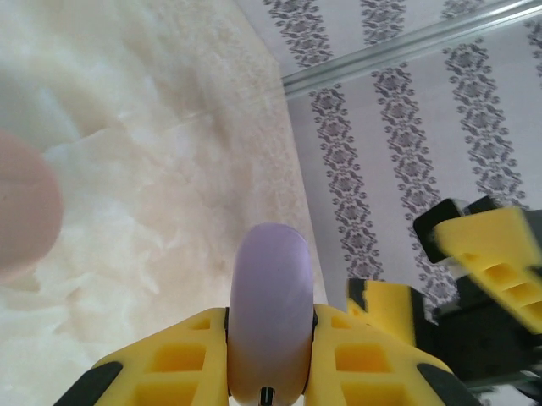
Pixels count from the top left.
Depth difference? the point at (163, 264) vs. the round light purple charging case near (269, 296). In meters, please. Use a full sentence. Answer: The offset in depth of the point at (163, 264) relative to the round light purple charging case near (269, 296) is 0.124 meters.
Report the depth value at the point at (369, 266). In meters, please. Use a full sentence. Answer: Seen from the camera, the point at (369, 266) lies at a depth of 0.669 meters.
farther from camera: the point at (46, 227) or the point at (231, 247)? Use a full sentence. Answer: Of the point at (46, 227) and the point at (231, 247), the one farther from the camera is the point at (231, 247).
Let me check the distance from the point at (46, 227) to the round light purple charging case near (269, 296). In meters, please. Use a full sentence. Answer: From the point at (46, 227) to the round light purple charging case near (269, 296) it is 0.107 meters.
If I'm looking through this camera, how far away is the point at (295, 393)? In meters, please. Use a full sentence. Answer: The distance between the lens and the point at (295, 393) is 0.076 meters.
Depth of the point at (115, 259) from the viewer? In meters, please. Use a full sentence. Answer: The point at (115, 259) lies at roughly 0.163 meters from the camera.
